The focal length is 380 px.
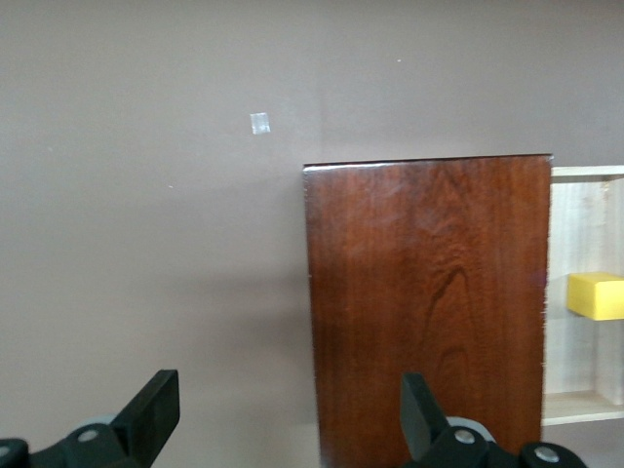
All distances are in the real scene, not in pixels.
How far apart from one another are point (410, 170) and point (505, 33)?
0.361 m

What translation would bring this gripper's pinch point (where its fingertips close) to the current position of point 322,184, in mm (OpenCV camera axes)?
(17, -115, 210)

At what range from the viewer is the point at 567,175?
18.65 inches

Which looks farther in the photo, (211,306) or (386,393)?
(211,306)

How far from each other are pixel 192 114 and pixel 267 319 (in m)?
0.335

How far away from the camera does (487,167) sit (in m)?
0.382

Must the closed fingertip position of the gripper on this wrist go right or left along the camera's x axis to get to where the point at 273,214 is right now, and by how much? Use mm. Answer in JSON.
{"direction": "left", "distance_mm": 54}

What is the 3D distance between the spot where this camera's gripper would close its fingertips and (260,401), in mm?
513

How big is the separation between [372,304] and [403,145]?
0.958 ft

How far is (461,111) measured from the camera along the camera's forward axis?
1.896 ft

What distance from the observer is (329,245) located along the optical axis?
1.257 ft

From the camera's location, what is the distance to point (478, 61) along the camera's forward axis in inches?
22.41

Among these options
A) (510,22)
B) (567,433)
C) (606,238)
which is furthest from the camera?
(567,433)

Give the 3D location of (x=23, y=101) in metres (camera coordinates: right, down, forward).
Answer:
(-0.425, -0.199, 0.547)

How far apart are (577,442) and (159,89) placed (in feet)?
3.000

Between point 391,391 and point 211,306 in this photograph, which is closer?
point 391,391

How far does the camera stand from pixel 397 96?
1.872 ft

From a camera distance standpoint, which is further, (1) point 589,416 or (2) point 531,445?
(1) point 589,416

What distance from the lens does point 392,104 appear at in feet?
1.876

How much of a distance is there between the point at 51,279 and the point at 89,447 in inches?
23.34

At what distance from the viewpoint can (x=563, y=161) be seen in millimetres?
596

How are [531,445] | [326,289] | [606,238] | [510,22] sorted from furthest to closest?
[510,22] → [606,238] → [326,289] → [531,445]

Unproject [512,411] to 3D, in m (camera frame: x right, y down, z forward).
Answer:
(0.222, 0.196, 0.421)

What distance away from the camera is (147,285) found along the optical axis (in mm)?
592

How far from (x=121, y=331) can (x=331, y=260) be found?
41.1cm

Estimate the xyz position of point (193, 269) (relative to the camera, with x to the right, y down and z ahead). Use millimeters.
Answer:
(-190, 49, 592)

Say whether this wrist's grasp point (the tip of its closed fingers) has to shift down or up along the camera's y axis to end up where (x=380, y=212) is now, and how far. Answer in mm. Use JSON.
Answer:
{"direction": "up", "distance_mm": 89}
